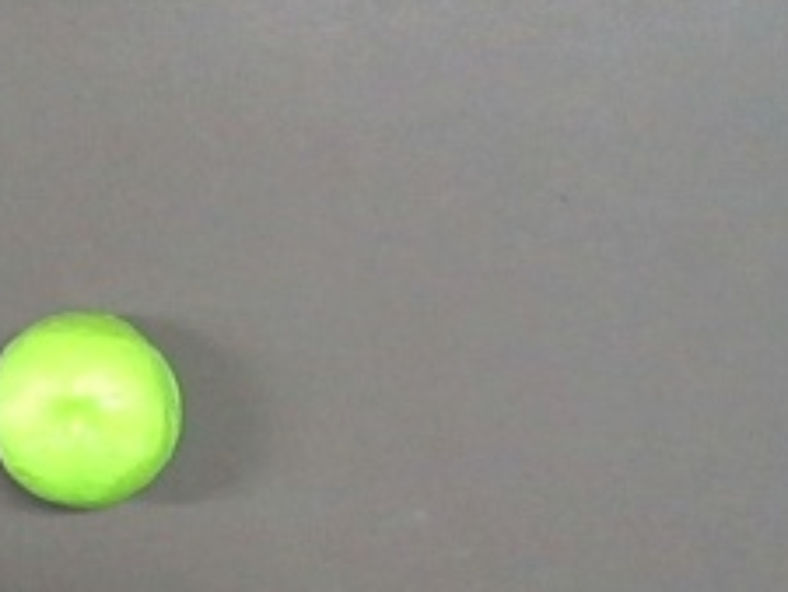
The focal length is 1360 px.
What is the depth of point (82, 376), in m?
0.516
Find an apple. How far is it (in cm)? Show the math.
Position in the image: (85, 411)
Opposite edges: (84, 313), (84, 509)
Apparent size = 509 − 313 = 196 px
Physical size ≈ 7.7 cm
Depth = focal length × physical size / apparent size = 1360 × 7.7 / 196 = 53.4 cm
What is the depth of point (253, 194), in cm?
56.6
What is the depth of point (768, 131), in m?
0.559
